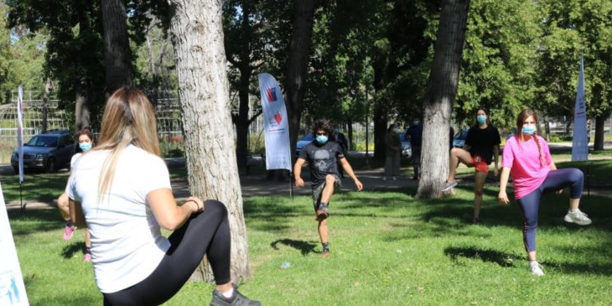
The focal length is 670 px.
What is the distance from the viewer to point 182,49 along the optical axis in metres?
7.53

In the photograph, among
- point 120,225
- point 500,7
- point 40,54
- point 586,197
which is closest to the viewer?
point 120,225

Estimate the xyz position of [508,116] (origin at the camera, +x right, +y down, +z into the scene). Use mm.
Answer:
(10774, -1963, 35314)

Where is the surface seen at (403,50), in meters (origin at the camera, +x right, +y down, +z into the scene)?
(4.81, -5.03, 32.71)

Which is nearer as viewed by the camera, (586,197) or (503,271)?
(503,271)

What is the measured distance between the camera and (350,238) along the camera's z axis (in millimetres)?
10673

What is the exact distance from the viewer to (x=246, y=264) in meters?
7.92

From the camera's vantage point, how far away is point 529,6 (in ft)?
124

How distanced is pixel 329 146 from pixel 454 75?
7353 millimetres

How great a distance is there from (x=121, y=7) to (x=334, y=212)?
24.1 ft

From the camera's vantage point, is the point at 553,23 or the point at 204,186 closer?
the point at 204,186

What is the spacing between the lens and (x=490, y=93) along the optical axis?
33265mm

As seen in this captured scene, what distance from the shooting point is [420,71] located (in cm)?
3025

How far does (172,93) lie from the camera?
4443cm

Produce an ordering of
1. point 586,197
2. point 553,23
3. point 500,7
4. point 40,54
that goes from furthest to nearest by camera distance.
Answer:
point 40,54
point 553,23
point 500,7
point 586,197

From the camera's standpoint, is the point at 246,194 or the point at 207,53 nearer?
the point at 207,53

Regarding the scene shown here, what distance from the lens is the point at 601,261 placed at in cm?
827

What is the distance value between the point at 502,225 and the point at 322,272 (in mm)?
4365

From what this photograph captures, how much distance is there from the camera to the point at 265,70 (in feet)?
97.2

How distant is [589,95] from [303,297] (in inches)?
1403

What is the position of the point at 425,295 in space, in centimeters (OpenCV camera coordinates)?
(125, 149, 693)

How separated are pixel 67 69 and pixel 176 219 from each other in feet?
90.2

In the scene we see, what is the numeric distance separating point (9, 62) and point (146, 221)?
2389 inches
